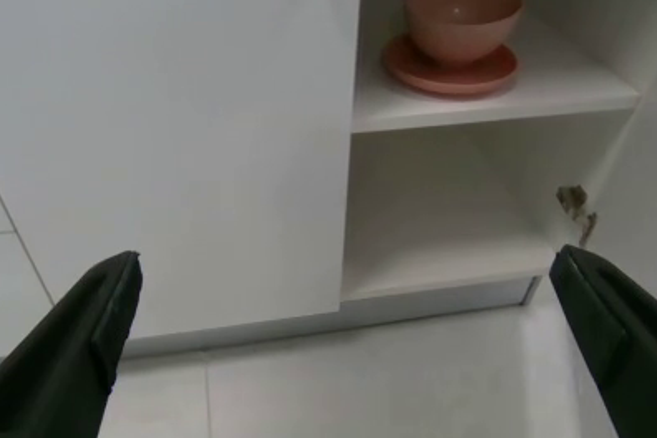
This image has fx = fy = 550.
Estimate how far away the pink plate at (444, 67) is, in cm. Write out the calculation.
Physical span: about 16.1 cm
Edge pixels: (384, 61), (513, 74)
Span in the image = sqrt((513 - 384)^2 + (74 - 61)^2) = 130 px
Depth = focal length * physical span / span in the image = 550 * 16.1 / 130 = 68.1 cm
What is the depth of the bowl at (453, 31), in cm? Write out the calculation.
Physical span: about 12.0 cm
Edge pixels: (410, 31), (510, 31)
Span in the image = 510 - 410 = 100 px
Depth = focal length * physical span / span in the image = 550 * 12.0 / 100 = 66.0 cm
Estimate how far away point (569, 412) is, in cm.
84.8
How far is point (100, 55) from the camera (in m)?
0.517
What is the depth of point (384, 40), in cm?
78.2
